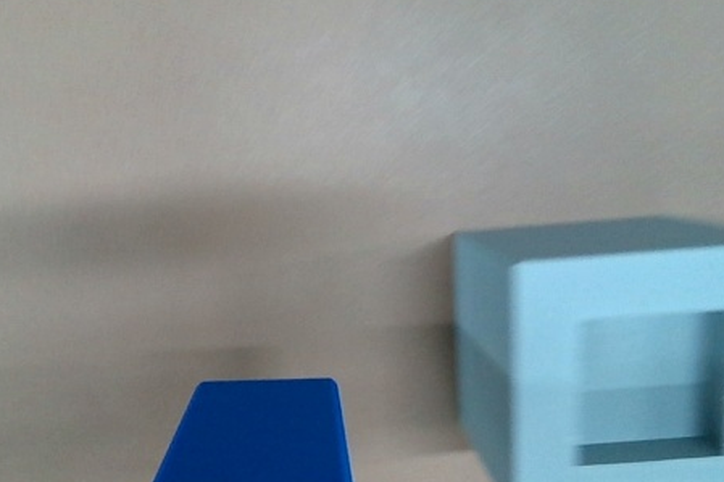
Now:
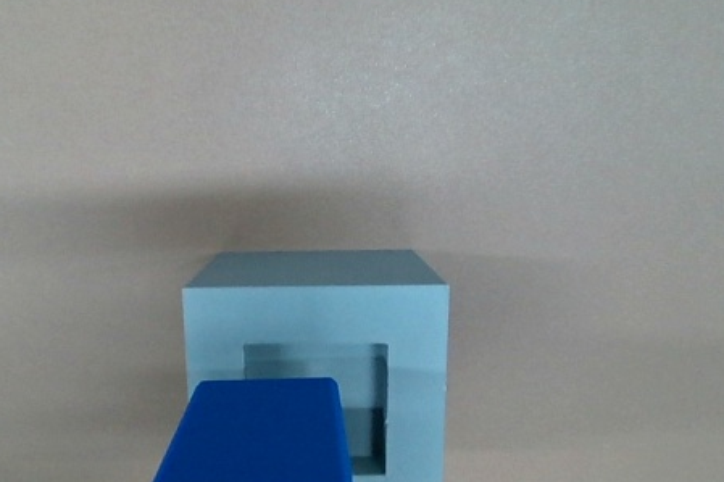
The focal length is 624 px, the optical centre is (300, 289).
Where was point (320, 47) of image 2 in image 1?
[569, 3]
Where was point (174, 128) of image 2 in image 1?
[411, 99]
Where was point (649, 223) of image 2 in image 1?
out of view
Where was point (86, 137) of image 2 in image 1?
[315, 116]
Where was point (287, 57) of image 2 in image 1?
[534, 15]
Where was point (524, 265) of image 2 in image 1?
out of view
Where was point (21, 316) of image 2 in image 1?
[242, 314]
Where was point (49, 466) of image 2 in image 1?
hidden
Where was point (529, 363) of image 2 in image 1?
out of view
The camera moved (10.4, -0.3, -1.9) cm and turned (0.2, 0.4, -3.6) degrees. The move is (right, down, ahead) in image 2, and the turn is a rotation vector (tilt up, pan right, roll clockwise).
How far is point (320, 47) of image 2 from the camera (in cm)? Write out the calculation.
In image 1: (569, 3)
Lens distortion: small
Corrected for the turn = (569, 3) rotated by (-0.2, -0.4, 3.6) degrees = (581, 24)
Disparity in x = 581 - 320 = 261 px
Pixels from centre = 581 - 300 = 281 px
Depth = (focal length × move right - pixels from centre × move ahead) / disparity = (624 × 10.4 - 281 × (-1.9)) / 261 = (6489.6 - (-533.9)) / 261 = 7023.5 / 261 = 26.9 cm
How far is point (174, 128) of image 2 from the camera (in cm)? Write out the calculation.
In image 1: (411, 99)
Lens distortion: small
Corrected for the turn = (411, 99) rotated by (-0.2, -0.4, 3.6) degrees = (418, 109)
Disparity in x = 418 - 174 = 244 px
Pixels from centre = 418 - 300 = 118 px
Depth = (focal length × move right - pixels from centre × move ahead) / disparity = (624 × 10.4 - 118 × (-1.9)) / 244 = (6489.6 - (-224.2)) / 244 = 6713.8 / 244 = 27.5 cm
